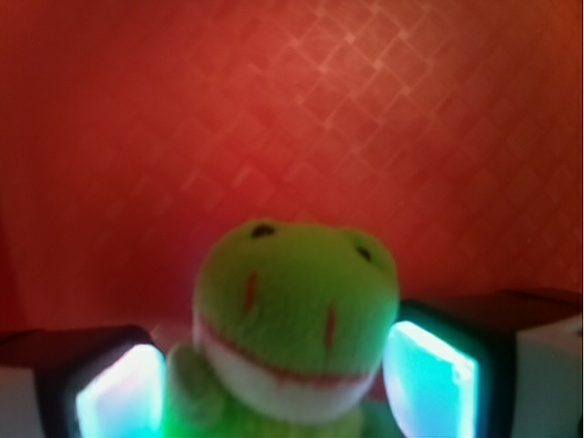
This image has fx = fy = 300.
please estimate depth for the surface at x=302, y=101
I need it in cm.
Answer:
Approximately 7.8 cm
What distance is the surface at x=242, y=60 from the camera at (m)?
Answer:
Approximately 0.076 m
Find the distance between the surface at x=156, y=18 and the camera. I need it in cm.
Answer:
Approximately 7.3 cm
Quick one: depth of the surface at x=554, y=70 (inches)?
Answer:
Approximately 3.0 in
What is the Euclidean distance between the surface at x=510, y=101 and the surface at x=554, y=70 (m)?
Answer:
Approximately 0.017 m
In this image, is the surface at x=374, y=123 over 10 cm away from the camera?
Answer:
No
